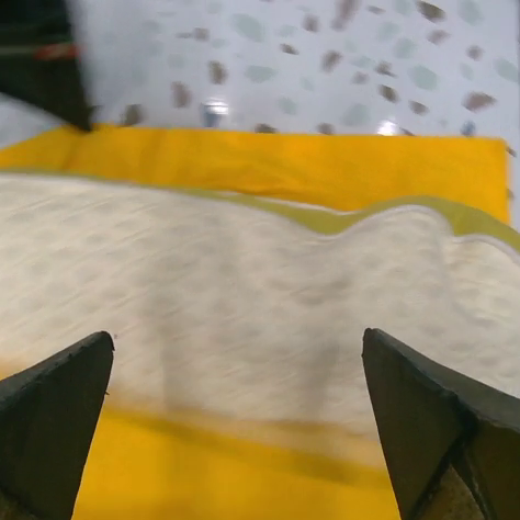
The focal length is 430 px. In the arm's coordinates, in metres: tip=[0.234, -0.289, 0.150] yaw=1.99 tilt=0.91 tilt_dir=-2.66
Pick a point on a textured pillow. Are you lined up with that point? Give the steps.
Textured pillow: at (236, 302)
Going straight down, the gripper lands at: (252, 326)
Gap right in the image ≈ -0.008 m
Gap up in the image ≈ 0.012 m
Image right, in the arm's axes = (cos(yaw), sin(yaw)) = (cos(1.99), sin(1.99)) = (-0.407, 0.913)
Image up, in the arm's axes = (-sin(yaw), cos(yaw)) = (-0.913, -0.407)
Move = gap right × image right + gap up × image up = -0.008 × (-0.407, 0.913) + 0.012 × (-0.913, -0.407) = (-0.008, -0.012) m
Goal = tip + move = (0.234, -0.289) + (-0.008, -0.012) = (0.226, -0.301) m
Distance to move = √((-0.008)² + (-0.012)²) = 0.014 m
Lined up (within 0.02 m)? 0.014 < 0.02, so yes
